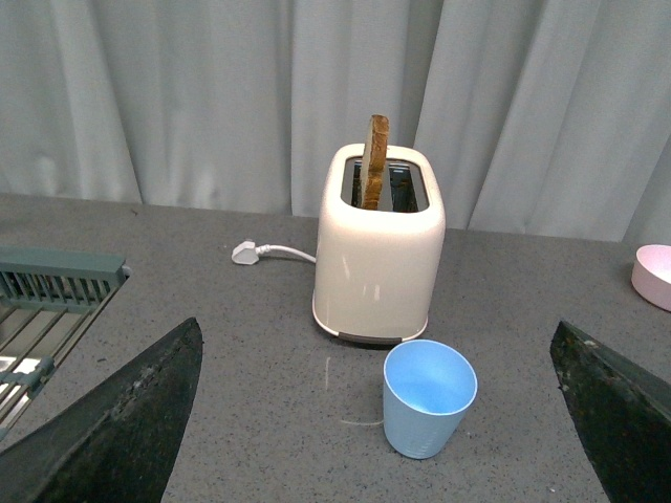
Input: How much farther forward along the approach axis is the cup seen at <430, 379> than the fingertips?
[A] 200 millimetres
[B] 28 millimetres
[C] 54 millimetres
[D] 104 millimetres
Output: [A] 200 millimetres
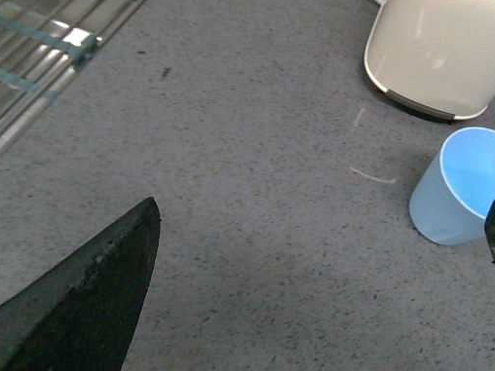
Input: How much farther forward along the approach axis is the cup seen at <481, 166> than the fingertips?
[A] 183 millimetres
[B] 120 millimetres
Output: [A] 183 millimetres
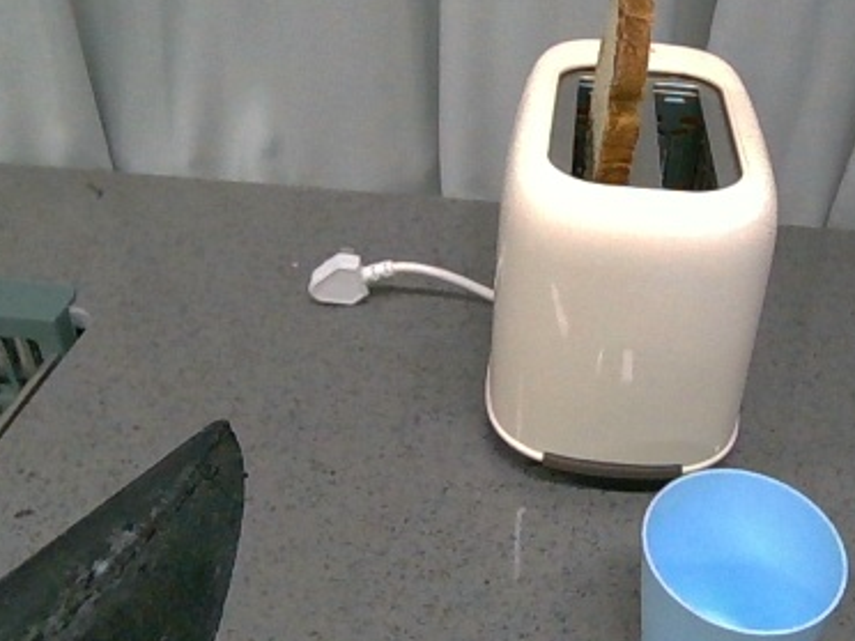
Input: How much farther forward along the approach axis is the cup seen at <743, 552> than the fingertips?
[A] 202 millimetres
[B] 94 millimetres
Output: [A] 202 millimetres
